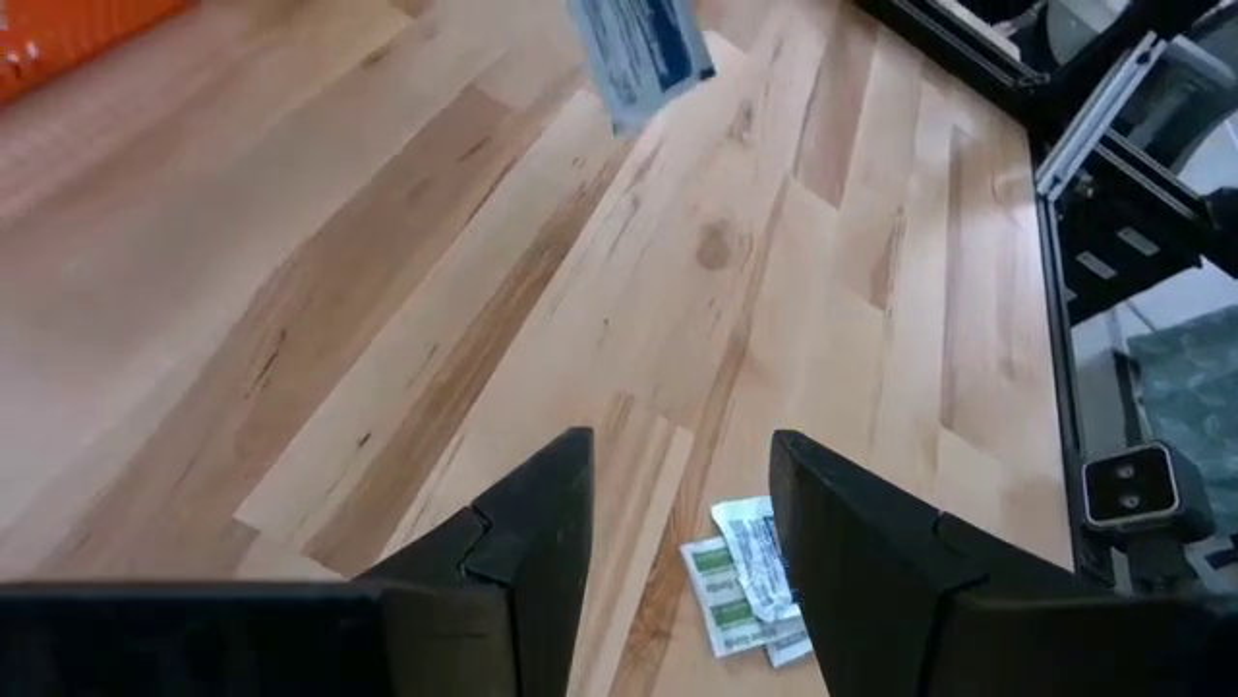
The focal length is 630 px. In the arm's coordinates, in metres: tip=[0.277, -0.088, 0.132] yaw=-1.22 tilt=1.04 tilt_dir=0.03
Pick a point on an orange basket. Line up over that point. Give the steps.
Orange basket: pixel (58, 31)
Going straight down, the gripper lands at: (468, 614)
Offset right in the picture: about -0.178 m
Offset up in the picture: about 0.173 m
Picture right, in the arm's axes = (cos(yaw), sin(yaw)) = (cos(-1.22), sin(-1.22)) = (0.344, -0.939)
Picture up, in the arm's axes = (-sin(yaw), cos(yaw)) = (0.939, 0.344)
Move = offset right * picture right + offset up * picture up = -0.178 * (0.344, -0.939) + 0.173 * (0.939, 0.344) = (0.101, 0.227) m
New position = tip + move = (0.277, -0.088) + (0.101, 0.227) = (0.378, 0.139) m
Length of the move = sqrt(0.101^2 + 0.227^2) = 0.248 m
Lined up before moving (within 0.02 m)? 0.248 >= 0.02, so no
